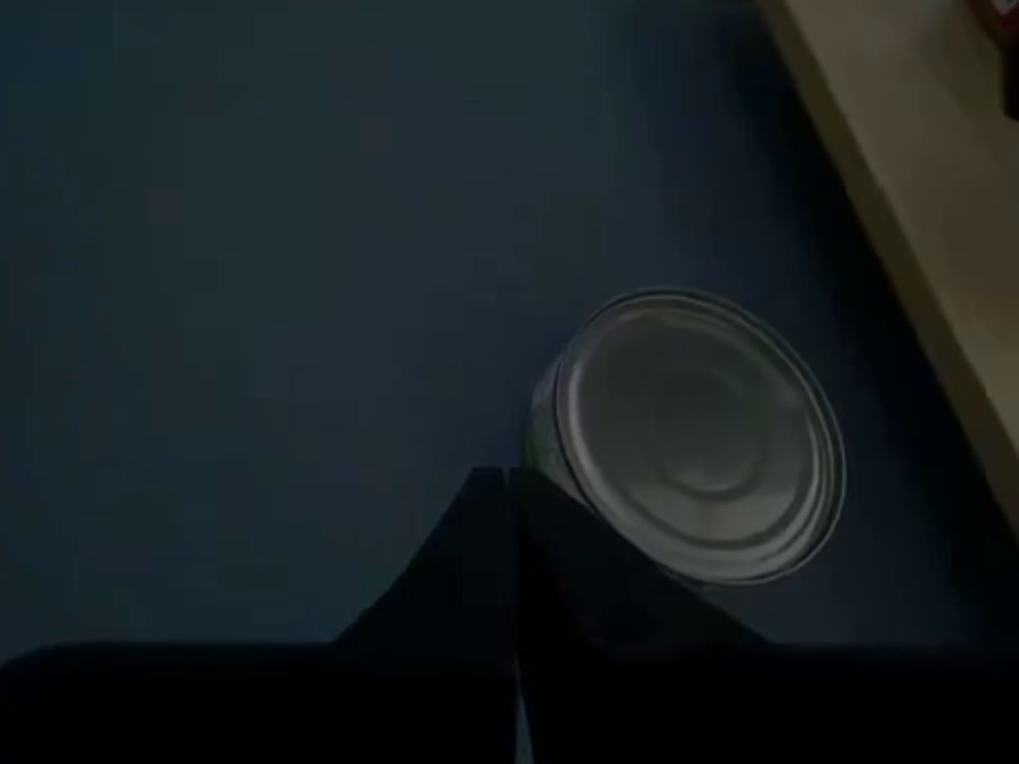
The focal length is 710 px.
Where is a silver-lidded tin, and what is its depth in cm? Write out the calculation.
Position in the image: (703, 435)
Endpoints: (574, 338), (827, 535)
Span in pixels = sqrt((827 - 574)^2 + (535 - 338)^2) = 321 px
Real span ≈ 8.3 cm
Depth = focal length * real span / span in pixels = 710 * 8.3 / 321 = 18.4 cm
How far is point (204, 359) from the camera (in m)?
0.204
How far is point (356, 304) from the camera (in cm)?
22.3
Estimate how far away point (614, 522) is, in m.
0.175
